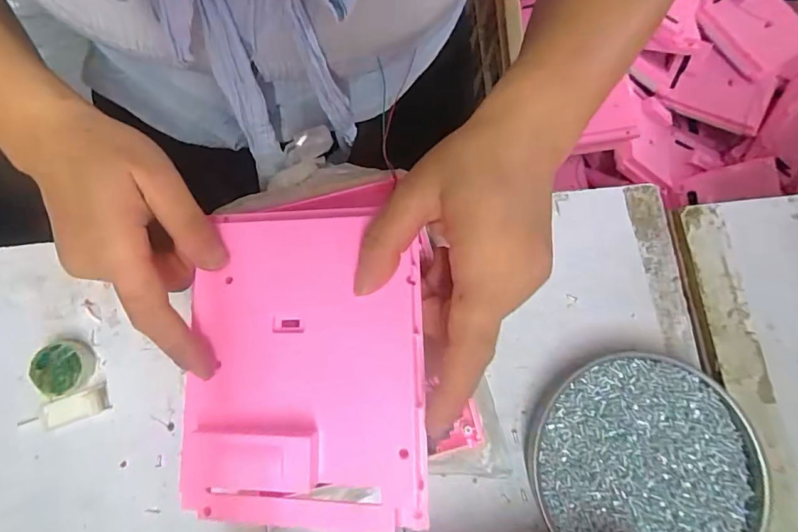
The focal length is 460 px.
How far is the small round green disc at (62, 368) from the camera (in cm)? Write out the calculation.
Edge pixels: (28, 367), (96, 367)
Physical size ~ 4.4 cm
Apparent size = 96 - 28 = 68 px
Depth = focal length * physical size / apparent size = 460 * 4.4 / 68 = 29.8 cm
